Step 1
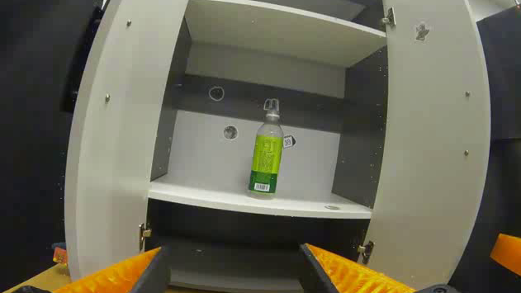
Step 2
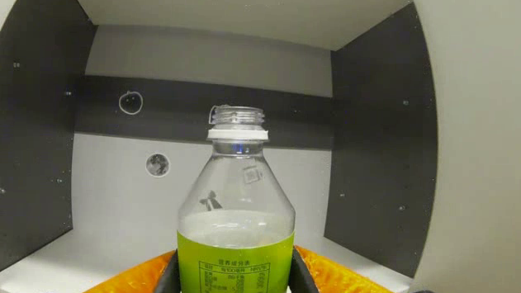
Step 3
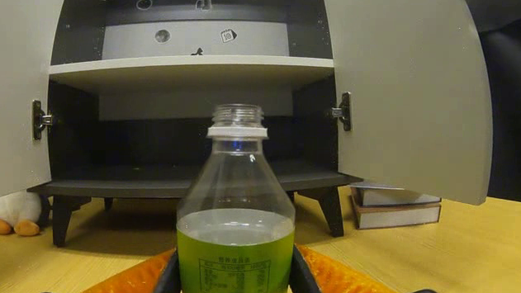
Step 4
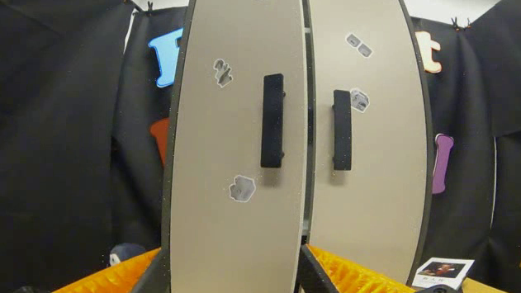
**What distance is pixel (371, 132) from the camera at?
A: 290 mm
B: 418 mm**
B

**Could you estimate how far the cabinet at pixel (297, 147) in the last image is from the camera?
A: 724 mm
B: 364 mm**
B

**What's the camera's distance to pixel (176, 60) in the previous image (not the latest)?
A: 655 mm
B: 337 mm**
B

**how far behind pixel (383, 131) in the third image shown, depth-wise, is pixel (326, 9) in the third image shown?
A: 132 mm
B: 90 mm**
B

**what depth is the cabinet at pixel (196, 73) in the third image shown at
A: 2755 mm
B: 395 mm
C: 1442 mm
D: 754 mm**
B

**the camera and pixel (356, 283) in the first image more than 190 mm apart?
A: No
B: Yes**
A

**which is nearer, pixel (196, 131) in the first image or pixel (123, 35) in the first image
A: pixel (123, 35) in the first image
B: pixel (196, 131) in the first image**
A

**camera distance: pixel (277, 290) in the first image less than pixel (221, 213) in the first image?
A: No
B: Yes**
B

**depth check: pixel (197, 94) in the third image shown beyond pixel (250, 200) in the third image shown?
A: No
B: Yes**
B

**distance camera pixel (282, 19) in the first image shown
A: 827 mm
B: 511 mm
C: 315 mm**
B

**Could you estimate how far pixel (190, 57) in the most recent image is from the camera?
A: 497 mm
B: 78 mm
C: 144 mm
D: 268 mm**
A

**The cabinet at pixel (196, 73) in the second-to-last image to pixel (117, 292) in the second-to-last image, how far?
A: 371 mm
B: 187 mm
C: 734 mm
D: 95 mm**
A

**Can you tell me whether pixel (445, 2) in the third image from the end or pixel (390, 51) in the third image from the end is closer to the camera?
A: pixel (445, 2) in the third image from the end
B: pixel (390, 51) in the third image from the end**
A

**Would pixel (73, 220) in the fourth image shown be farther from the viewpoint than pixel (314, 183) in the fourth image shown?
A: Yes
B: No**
A

